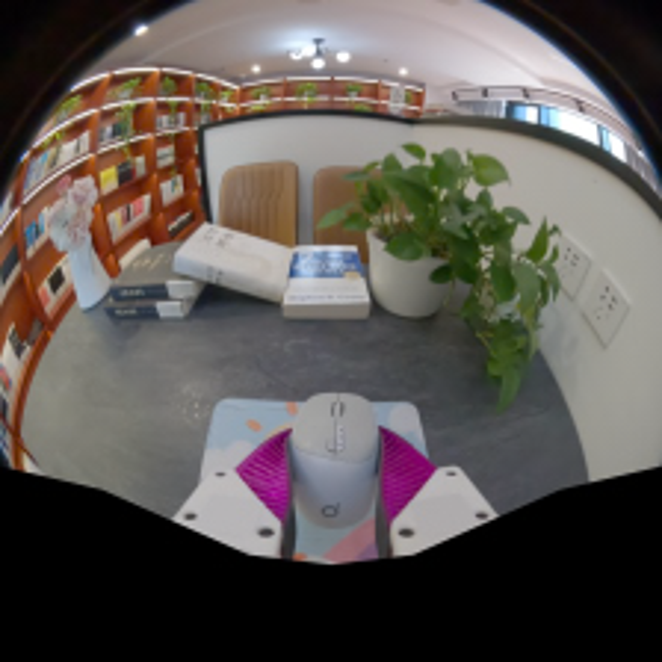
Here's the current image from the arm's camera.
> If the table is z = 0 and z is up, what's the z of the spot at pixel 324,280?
It's 3.1 cm up.
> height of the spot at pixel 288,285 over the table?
Its height is 3.0 cm.
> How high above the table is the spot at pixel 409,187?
It's 23.4 cm up.
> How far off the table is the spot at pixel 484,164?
Its height is 27.9 cm.
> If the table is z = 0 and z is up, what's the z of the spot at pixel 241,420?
It's 0.0 cm up.
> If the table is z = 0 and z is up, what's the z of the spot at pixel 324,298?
Its height is 3.1 cm.
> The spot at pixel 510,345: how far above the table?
Its height is 6.9 cm.
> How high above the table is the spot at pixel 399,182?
Its height is 23.7 cm.
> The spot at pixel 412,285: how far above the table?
Its height is 7.2 cm.
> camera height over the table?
The camera is at 28.0 cm.
